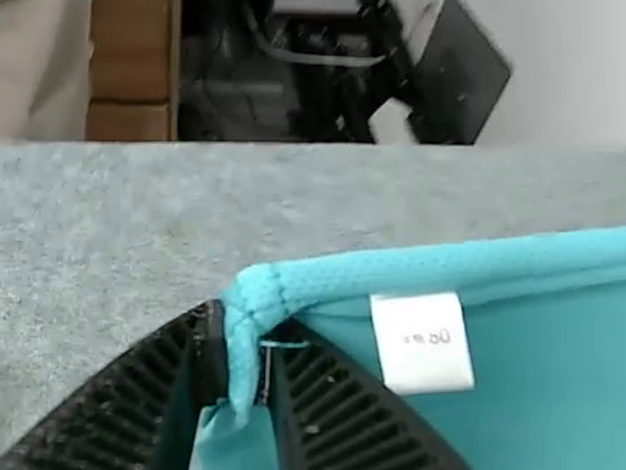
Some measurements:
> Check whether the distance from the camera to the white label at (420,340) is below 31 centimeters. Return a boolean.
True
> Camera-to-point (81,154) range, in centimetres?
40.1 centimeters, roughly.
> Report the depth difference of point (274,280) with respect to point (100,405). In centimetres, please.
2.8 centimeters more distance.
